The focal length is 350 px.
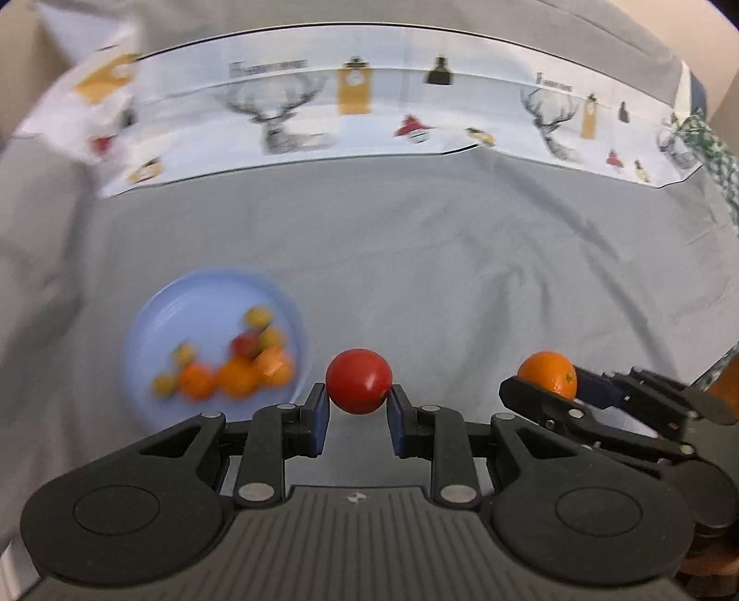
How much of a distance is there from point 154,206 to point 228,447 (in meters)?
0.470

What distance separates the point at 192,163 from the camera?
18.76 inches

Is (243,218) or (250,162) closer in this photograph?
(243,218)

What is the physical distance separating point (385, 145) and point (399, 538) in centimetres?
59.5

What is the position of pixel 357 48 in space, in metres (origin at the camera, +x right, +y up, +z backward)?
(-0.006, 0.456, -0.477)

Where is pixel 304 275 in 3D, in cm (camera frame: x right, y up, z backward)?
(-6.7, 4.0, -40.2)

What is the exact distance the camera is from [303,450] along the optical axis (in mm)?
98

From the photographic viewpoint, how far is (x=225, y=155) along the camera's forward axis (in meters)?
0.494

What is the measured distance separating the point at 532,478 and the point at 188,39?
658mm

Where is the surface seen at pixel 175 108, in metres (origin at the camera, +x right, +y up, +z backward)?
(-0.329, 0.355, -0.470)

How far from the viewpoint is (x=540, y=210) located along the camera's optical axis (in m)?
0.512

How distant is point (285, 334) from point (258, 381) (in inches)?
2.30

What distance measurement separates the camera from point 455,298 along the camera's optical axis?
41.0cm

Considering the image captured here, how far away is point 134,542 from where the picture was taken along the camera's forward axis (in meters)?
0.038

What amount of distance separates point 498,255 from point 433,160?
0.693ft

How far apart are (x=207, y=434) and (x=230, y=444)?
0.010m

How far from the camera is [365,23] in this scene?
17.34 inches

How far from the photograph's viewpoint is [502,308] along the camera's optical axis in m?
0.408

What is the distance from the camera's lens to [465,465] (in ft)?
0.229

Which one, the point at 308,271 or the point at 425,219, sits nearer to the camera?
the point at 308,271

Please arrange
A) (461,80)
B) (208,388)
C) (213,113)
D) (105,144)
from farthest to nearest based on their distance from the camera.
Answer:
(461,80)
(213,113)
(105,144)
(208,388)

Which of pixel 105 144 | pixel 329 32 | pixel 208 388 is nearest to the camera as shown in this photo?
pixel 208 388

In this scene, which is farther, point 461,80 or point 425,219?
point 461,80
